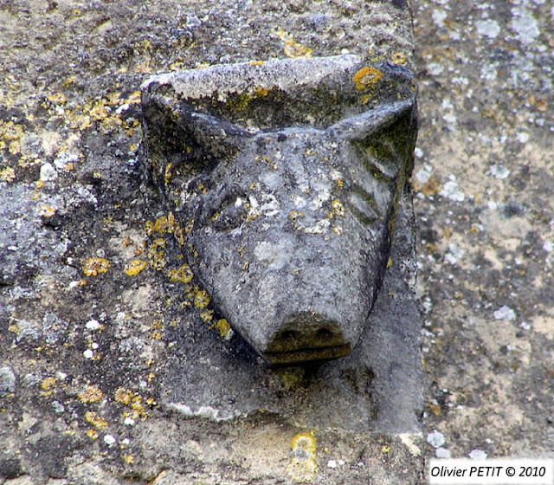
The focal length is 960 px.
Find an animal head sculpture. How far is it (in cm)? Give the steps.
Location: (286, 190)
Endpoints: (262, 63), (317, 359)
Apparent span = √((317 − 262)² + (359 − 63)²) = 301 px
True span ≈ 25.5 cm
Distance from the camera = focal length × true span / apparent span = 960 × 25.5 / 301 = 81.3 cm
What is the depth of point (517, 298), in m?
1.038
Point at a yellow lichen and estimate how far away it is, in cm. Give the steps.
Location: (303, 457)
Endpoints: (300, 481), (305, 433)
Apparent span = √((305 − 300)² + (481 − 433)²) = 48 px
True span ≈ 3.9 cm
Distance from the camera = focal length × true span / apparent span = 960 × 3.9 / 48 = 78.0 cm
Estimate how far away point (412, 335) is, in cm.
86.1
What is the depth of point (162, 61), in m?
0.954
